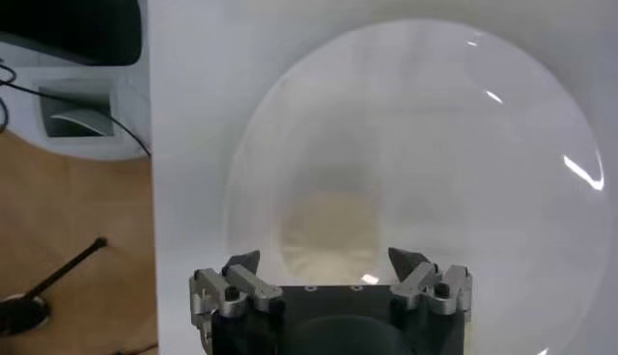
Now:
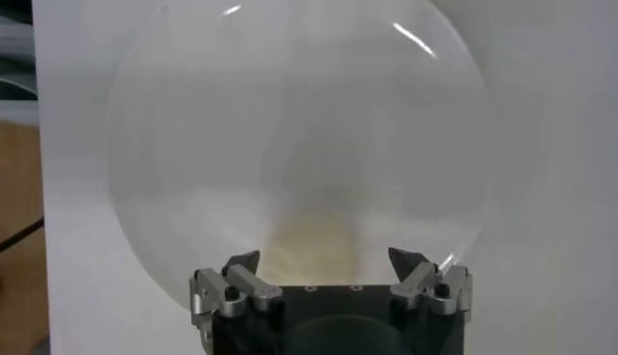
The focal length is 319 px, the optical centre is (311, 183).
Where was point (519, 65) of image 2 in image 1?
out of view
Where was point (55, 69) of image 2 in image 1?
[169, 138]
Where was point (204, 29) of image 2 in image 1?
[316, 98]
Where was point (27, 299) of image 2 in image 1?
[76, 323]
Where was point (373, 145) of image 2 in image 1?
[477, 204]
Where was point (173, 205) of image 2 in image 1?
[282, 269]
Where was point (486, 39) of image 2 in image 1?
[589, 93]
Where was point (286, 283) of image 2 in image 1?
hidden
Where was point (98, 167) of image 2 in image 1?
[207, 230]
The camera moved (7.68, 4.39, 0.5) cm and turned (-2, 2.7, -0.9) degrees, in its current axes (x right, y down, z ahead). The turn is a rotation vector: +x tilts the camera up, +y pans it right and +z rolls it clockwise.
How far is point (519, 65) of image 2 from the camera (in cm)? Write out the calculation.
Same point in image 1: out of view, so can't triangulate
Estimated depth ≈ 28.4 cm
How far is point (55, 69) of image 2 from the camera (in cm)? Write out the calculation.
Same point in image 1: (169, 138)
Lens distortion: small
Corrected for the turn = (169, 138) rotated by (2, -2.7, 0.9) degrees = (151, 123)
Parallax in x = 151 - 55 = 96 px
Pixels from centre = 151 - 311 = -160 px
Depth = (focal length × move right - pixels from centre × move ahead) / parallax = (319 × 7.68 - (-160) × 0.5) / 96 = (2449.92 - (-80)) / 96 = 2529.92 / 96 = 26.4 cm
